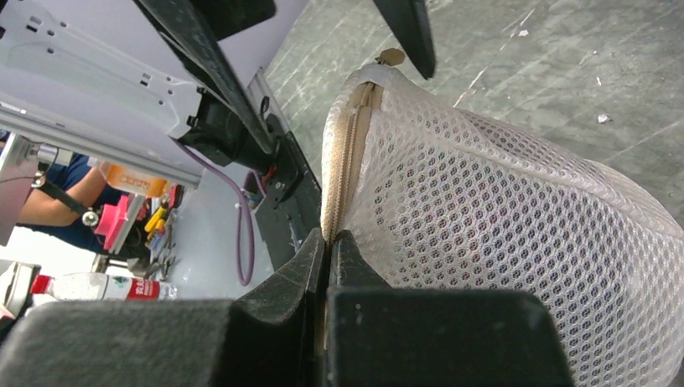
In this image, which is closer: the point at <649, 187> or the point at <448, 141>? The point at <448, 141>
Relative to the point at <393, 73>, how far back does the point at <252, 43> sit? About 22.6 inches
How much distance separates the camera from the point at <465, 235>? About 5.5 inches
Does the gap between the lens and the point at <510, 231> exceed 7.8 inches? No
